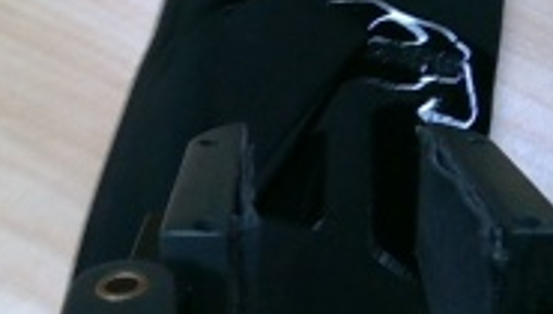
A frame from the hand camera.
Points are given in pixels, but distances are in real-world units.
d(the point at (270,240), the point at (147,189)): 3.7 centimetres
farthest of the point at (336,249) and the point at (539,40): the point at (539,40)
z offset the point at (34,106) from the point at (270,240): 4.6 centimetres
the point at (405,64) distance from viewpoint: 17.4 centimetres
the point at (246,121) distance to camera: 16.9 centimetres
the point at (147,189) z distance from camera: 17.1 centimetres
